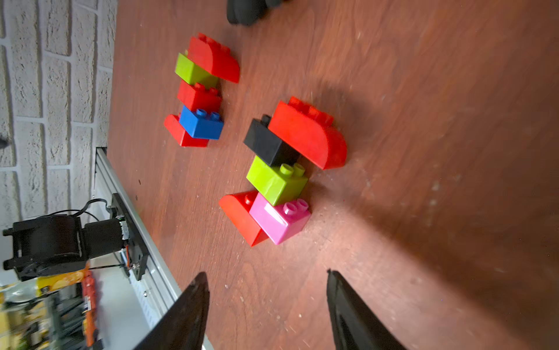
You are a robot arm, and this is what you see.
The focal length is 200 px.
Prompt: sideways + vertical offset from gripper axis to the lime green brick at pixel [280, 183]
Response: Roughly 0.6 cm to the right and 2.4 cm up.

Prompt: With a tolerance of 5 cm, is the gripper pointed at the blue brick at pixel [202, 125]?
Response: no

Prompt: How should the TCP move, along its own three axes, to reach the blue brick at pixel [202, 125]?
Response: Using the gripper's own axes, the move from the fingertips to the blue brick at pixel [202, 125] is 6.7 cm to the left, 3.9 cm up and 12.8 cm forward.

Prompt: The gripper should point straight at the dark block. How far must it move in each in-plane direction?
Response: It needs 0.3 cm to the left and 4.2 cm up.

